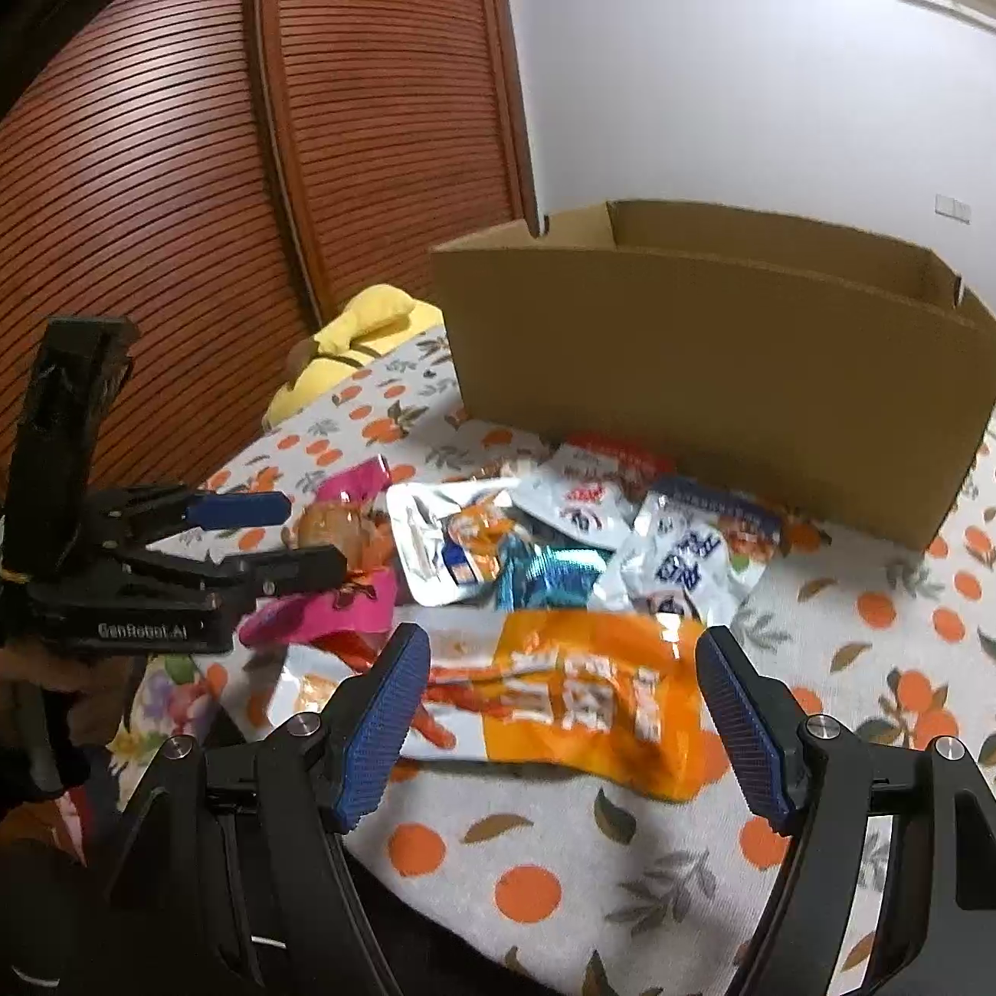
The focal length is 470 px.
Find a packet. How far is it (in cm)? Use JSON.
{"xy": [699, 548], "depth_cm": 19.3}
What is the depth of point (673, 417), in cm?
23.6
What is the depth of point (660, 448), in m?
0.255
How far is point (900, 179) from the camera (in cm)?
116.9
